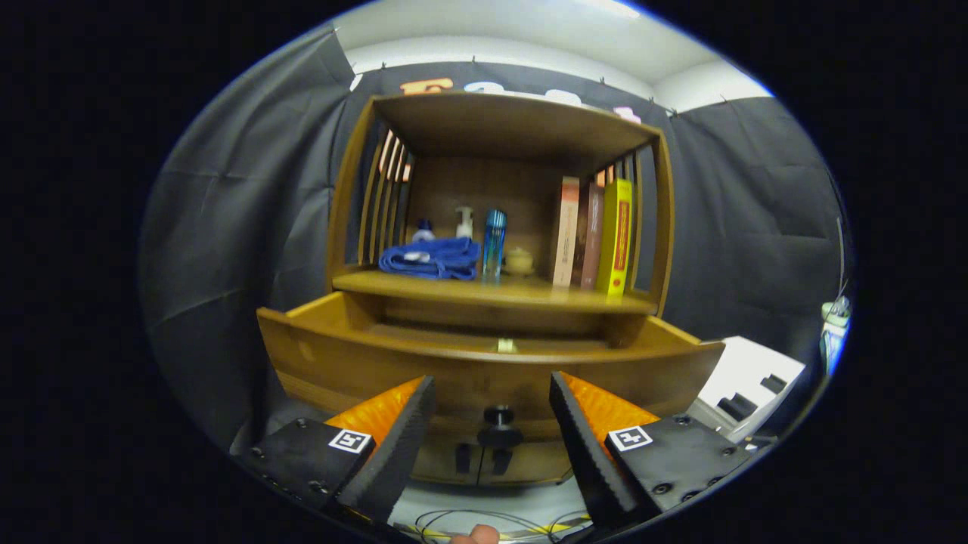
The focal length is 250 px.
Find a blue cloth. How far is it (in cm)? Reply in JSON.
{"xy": [451, 254], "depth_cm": 47.2}
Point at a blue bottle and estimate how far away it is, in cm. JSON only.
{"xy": [495, 216], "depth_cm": 61.9}
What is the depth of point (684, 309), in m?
1.09
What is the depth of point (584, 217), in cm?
53.8
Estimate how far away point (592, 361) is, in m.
0.19
